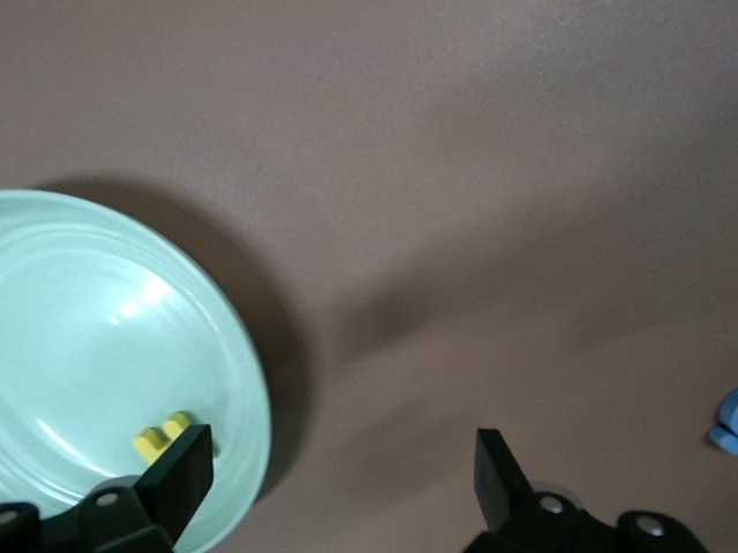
How far left/right must the TCP travel to sit in line with the green plate at (121,336), in cm? Answer in a sentence.
The left/right displacement of the green plate at (121,336) relative to the tool tip is 11.5 cm left.
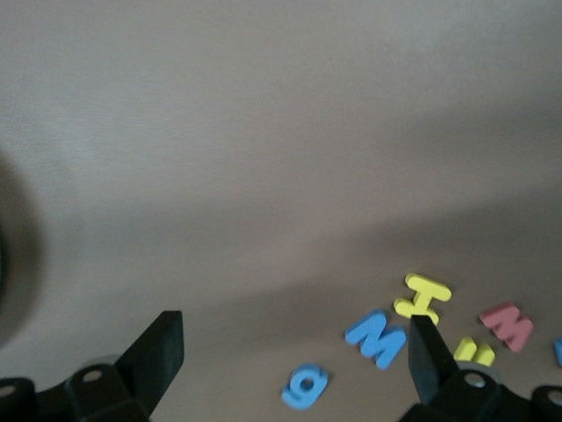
How far left/right must the TCP travel to sit in line with the blue letter at (380,343), in cm? Answer in a sentence.
The left/right displacement of the blue letter at (380,343) relative to the tool tip is 5.3 cm right.
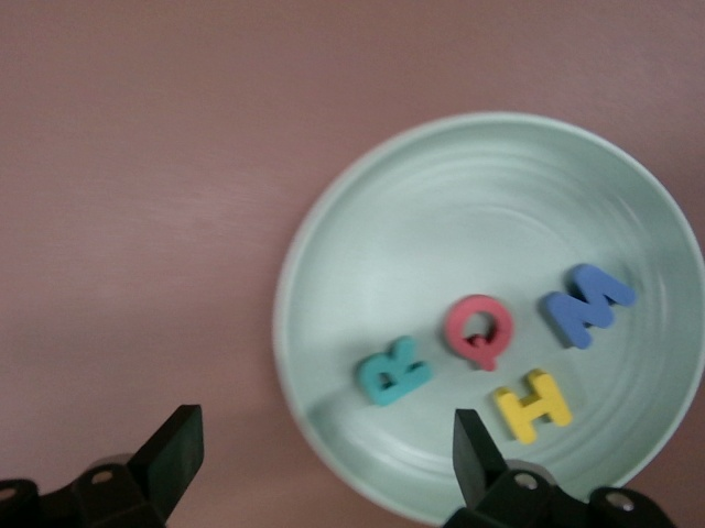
How far left/right must the TCP travel to sit in line with the pale green plate at (488,204), in cm? Answer in a sentence.
The left/right displacement of the pale green plate at (488,204) relative to the tool tip is 7.7 cm right.
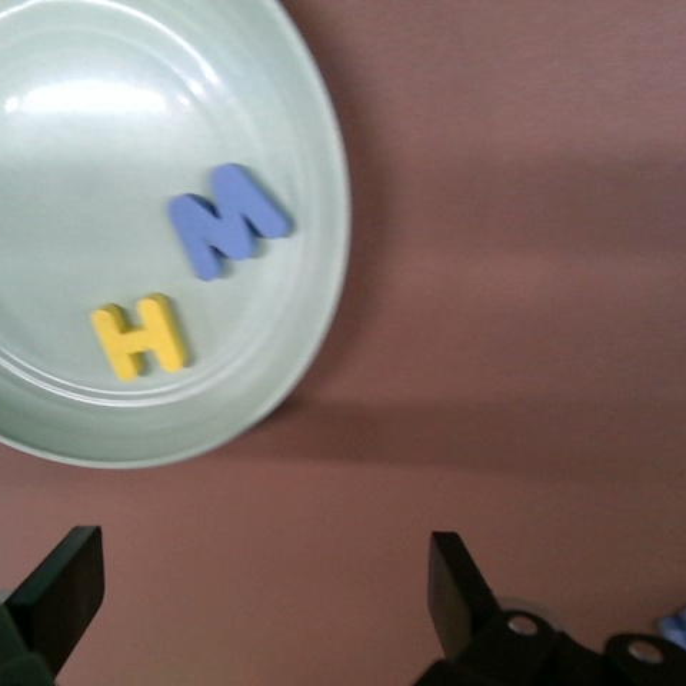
How far left/right must the TCP travel to sit in line with the pale green plate at (22,139), in cm? Answer in a sentence.
The left/right displacement of the pale green plate at (22,139) relative to the tool tip is 9.3 cm left.
